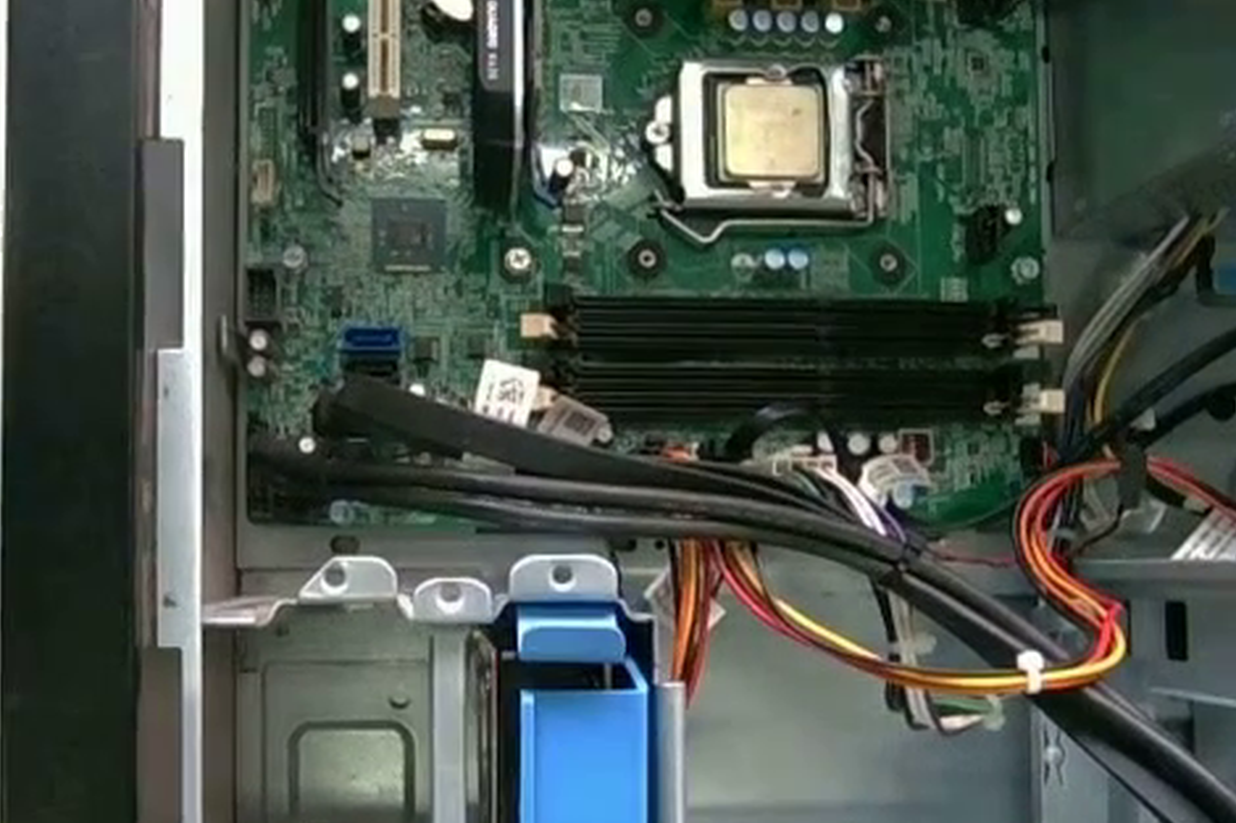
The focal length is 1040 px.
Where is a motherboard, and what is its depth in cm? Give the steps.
Position in the image: (445, 211)
Endpoints: (245, 209), (1040, 209)
Apparent size = 1040 - 245 = 795 px
Actual size ≈ 24.2 cm
Distance = focal length * actual size / apparent size = 1040 * 24.2 / 795 = 31.7 cm
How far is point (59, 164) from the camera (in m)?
0.148
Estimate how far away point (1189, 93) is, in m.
0.269
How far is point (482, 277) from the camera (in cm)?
30.7
